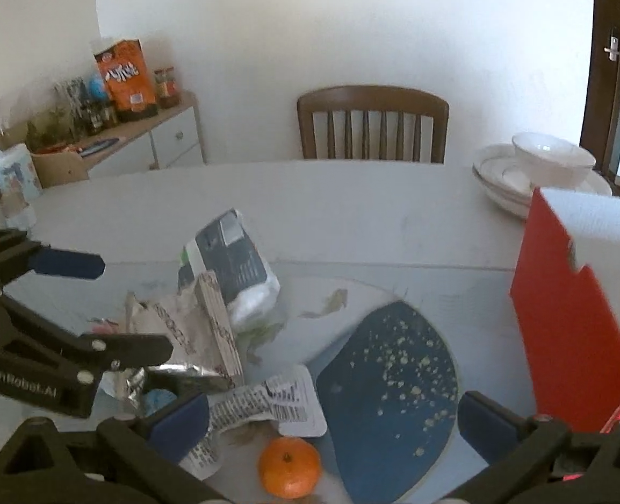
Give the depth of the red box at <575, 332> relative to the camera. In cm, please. 19.6 centimeters
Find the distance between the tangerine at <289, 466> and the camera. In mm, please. 197 millimeters
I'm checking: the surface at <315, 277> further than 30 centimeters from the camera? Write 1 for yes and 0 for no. 1
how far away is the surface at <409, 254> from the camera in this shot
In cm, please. 41.2 centimeters
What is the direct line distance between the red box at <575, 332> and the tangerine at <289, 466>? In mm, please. 184 millimeters
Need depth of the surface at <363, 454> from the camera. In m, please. 0.227 meters
